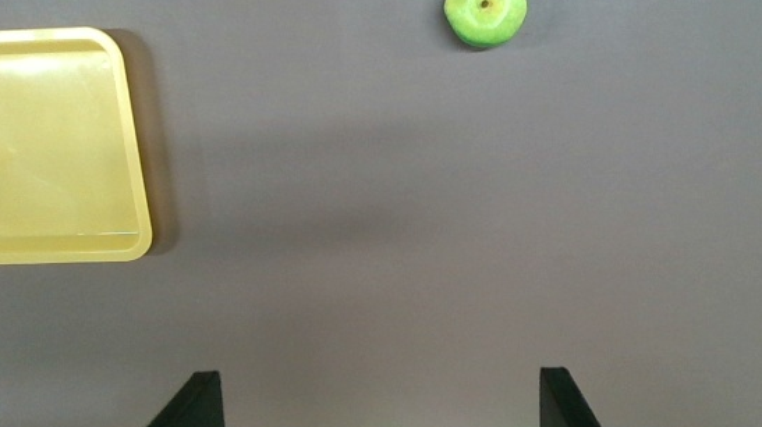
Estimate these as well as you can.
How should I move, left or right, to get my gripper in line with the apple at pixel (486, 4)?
Right.

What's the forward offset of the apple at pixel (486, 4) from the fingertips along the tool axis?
37.2 cm.

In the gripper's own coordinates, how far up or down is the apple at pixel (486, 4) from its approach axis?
Up: 18.8 cm.

